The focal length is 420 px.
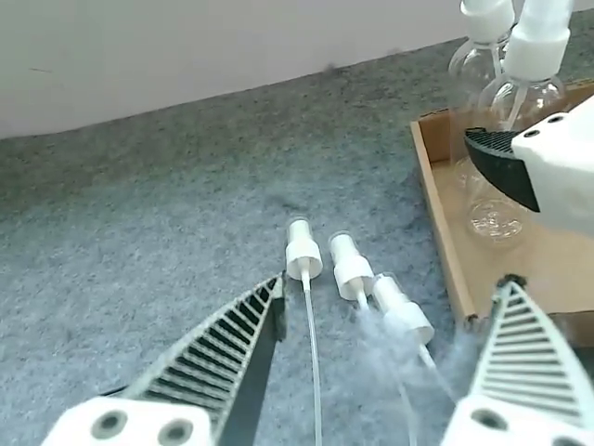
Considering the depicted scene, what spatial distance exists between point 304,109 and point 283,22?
86mm

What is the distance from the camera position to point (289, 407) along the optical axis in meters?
0.219

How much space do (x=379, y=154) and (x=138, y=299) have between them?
20.8 centimetres

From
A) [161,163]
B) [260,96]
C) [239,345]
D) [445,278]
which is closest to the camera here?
[239,345]

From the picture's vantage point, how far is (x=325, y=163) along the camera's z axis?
0.337 metres

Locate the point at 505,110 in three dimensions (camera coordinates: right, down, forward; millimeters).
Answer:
(95, -51, 192)

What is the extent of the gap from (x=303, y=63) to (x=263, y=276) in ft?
0.816

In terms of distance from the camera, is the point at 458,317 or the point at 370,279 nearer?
the point at 458,317

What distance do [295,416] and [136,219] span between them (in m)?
0.220

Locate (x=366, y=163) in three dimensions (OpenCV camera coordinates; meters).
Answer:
(0.054, -0.045, 0.324)

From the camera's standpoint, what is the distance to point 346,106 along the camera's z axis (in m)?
0.381

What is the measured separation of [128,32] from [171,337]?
0.310 meters

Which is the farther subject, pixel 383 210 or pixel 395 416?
pixel 383 210

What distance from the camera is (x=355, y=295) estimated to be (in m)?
0.239

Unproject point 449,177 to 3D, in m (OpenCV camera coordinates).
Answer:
(0.106, -0.031, 0.290)

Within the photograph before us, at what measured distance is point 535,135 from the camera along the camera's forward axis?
153 millimetres

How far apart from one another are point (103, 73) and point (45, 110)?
0.311 feet

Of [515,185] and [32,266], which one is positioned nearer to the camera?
[515,185]

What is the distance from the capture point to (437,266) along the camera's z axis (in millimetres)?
249

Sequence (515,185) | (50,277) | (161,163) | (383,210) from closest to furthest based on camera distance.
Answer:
(515,185) → (383,210) → (50,277) → (161,163)

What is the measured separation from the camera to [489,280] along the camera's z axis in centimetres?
23.3

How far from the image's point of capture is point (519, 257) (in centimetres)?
23.8

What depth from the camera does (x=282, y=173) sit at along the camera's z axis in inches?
13.54
